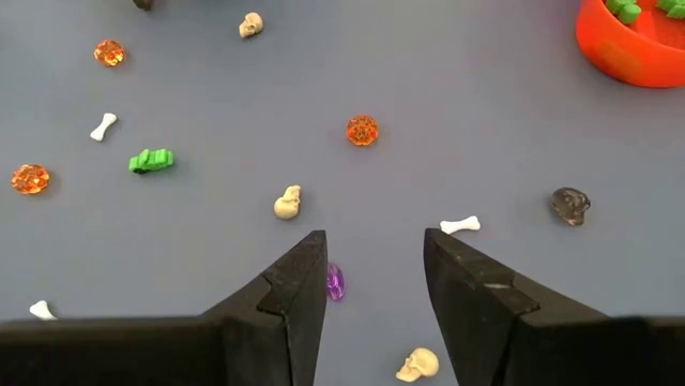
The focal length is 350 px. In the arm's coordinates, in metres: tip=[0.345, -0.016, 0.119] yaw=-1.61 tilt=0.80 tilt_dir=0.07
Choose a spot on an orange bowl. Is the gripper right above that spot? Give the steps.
Orange bowl: pixel (636, 52)
Spot straight below the gripper: (379, 301)
Offset right in the image ≈ 0.177 m
Offset up in the image ≈ 0.151 m
Image right, in the arm's axes = (cos(yaw), sin(yaw)) = (cos(-1.61), sin(-1.61)) = (-0.039, -0.999)
Image up, in the arm's axes = (-sin(yaw), cos(yaw)) = (0.999, -0.039)
Move = offset right × image right + offset up × image up = 0.177 × (-0.039, -0.999) + 0.151 × (0.999, -0.039) = (0.144, -0.183) m
Target = tip + move = (0.345, -0.016) + (0.144, -0.183) = (0.489, -0.199) m
Length of the move = √(0.144² + (-0.183)²) = 0.233 m
Lined up (within 0.02 m)? 0.233 ≥ 0.02, so no
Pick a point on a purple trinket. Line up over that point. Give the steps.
Purple trinket: pixel (338, 291)
Spot straight below the gripper: (379, 301)
Offset right in the image ≈ -0.025 m
Offset up in the image ≈ 0.006 m
Image right, in the arm's axes = (cos(yaw), sin(yaw)) = (cos(-1.61), sin(-1.61)) = (-0.039, -0.999)
Image up, in the arm's axes = (-sin(yaw), cos(yaw)) = (0.999, -0.039)
Move = offset right × image right + offset up × image up = -0.025 × (-0.039, -0.999) + 0.006 × (0.999, -0.039) = (0.007, 0.025) m
Target = tip + move = (0.345, -0.016) + (0.007, 0.025) = (0.352, 0.009) m
Length of the move = √(0.007² + 0.025²) = 0.026 m
Lined up before moving (within 0.02 m)? 0.026 ≥ 0.02, so no
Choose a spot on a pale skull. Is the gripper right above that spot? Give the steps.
Pale skull: pixel (422, 365)
Spot straight below the gripper: (379, 301)
Offset right in the image ≈ 0.022 m
Offset up in the image ≈ -0.035 m
Image right, in the arm's axes = (cos(yaw), sin(yaw)) = (cos(-1.61), sin(-1.61)) = (-0.039, -0.999)
Image up, in the arm's axes = (-sin(yaw), cos(yaw)) = (0.999, -0.039)
Move = offset right × image right + offset up × image up = 0.022 × (-0.039, -0.999) + (-0.035) × (0.999, -0.039) = (-0.036, -0.021) m
Target = tip + move = (0.345, -0.016) + (-0.036, -0.021) = (0.309, -0.037) m
Length of the move = √((-0.036)² + (-0.021)²) = 0.042 m
Lined up (within 0.02 m)? 0.042 ≥ 0.02, so no
